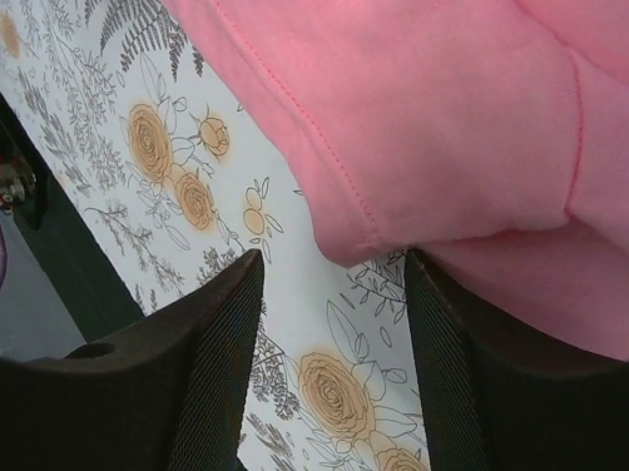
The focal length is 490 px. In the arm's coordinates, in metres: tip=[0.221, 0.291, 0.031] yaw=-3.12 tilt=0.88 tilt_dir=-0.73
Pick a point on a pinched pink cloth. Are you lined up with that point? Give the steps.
Pinched pink cloth: pixel (489, 78)
Where the gripper would land, going straight down: (335, 259)
Error right in the picture ≈ 0.045 m
Error up in the picture ≈ 0.057 m
Picture right, in the arm's axes = (cos(yaw), sin(yaw)) = (cos(-3.12), sin(-3.12)) = (-1.000, -0.022)
Picture up, in the arm's axes = (-sin(yaw), cos(yaw)) = (0.022, -1.000)
Move = error right · picture right + error up · picture up = 0.045 · (-1.000, -0.022) + 0.057 · (0.022, -1.000) = (-0.044, -0.058) m
Target = tip + move = (0.221, 0.291) + (-0.044, -0.058) = (0.177, 0.233) m
Length of the move = √((-0.044)² + (-0.058)²) = 0.073 m
Lined up (within 0.02 m)? 0.073 ≥ 0.02, so no
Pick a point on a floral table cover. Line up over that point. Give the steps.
Floral table cover: pixel (177, 184)
Where the gripper would land, going straight down: (335, 259)
Error right in the picture ≈ -0.115 m
Error up in the picture ≈ -0.003 m
Picture right, in the arm's axes = (cos(yaw), sin(yaw)) = (cos(-3.12), sin(-3.12)) = (-1.000, -0.022)
Picture up, in the arm's axes = (-sin(yaw), cos(yaw)) = (0.022, -1.000)
Move = error right · picture right + error up · picture up = -0.115 · (-1.000, -0.022) + (-0.003) · (0.022, -1.000) = (0.115, 0.006) m
Target = tip + move = (0.221, 0.291) + (0.115, 0.006) = (0.336, 0.297) m
Length of the move = √(0.115² + 0.006²) = 0.115 m
Lined up already (within 0.02 m)? 0.115 ≥ 0.02, so no
